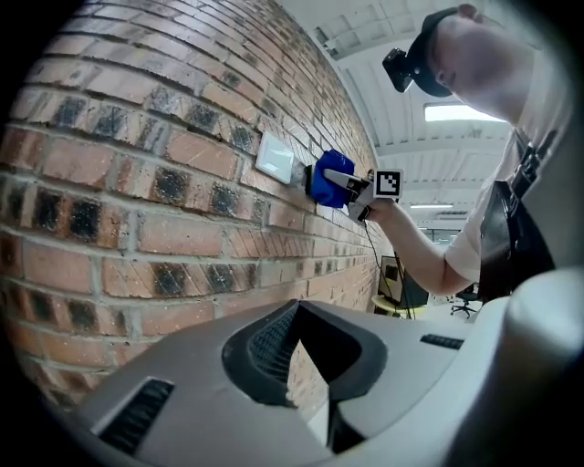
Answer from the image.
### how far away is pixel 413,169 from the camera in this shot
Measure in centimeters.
208.2 cm

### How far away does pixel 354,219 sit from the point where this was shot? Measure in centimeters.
34.0 cm

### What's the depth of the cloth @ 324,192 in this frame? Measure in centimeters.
33.8 cm

